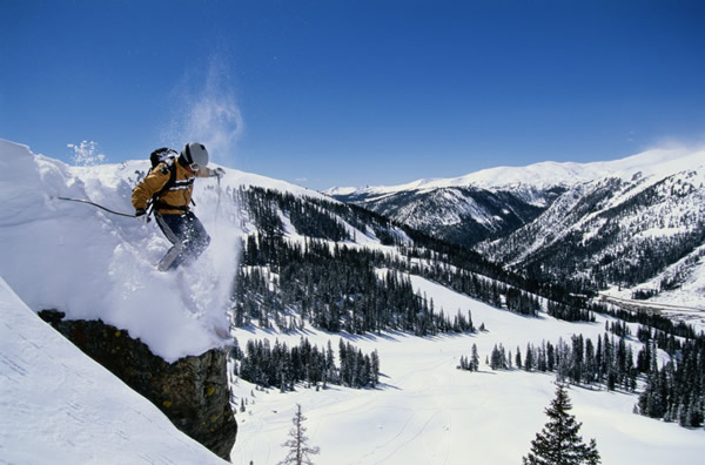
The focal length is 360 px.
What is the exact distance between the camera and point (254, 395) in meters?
71.6

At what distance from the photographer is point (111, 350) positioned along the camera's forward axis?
727 cm

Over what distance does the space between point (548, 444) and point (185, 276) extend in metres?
30.0

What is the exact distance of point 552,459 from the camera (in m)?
26.6

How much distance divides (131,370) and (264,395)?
243 ft

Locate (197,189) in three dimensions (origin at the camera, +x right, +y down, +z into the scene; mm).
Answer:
(-4927, -1368, 11414)

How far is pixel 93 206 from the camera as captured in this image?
8.50 metres

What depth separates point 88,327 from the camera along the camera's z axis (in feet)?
23.7

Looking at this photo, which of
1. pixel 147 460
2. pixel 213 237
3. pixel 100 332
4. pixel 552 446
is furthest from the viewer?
pixel 552 446

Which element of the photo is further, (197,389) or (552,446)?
(552,446)

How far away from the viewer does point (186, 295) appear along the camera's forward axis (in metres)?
8.59

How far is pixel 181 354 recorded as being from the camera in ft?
25.8

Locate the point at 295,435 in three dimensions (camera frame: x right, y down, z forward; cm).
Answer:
(-413, 1468, 2592)

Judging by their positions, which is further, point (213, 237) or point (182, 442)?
point (213, 237)

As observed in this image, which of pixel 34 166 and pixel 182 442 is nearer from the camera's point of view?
pixel 182 442

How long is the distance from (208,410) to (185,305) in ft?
8.41

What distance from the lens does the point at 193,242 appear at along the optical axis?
907cm

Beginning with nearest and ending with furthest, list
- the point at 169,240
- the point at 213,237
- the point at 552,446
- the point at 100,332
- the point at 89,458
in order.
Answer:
the point at 89,458 < the point at 100,332 < the point at 169,240 < the point at 213,237 < the point at 552,446

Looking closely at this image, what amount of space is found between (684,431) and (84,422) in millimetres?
116107

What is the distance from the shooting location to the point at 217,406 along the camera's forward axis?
8.80m

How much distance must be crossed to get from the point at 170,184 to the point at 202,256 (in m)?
2.20

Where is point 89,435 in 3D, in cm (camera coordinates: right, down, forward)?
(-256, 197, 348)

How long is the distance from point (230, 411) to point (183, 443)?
5071mm
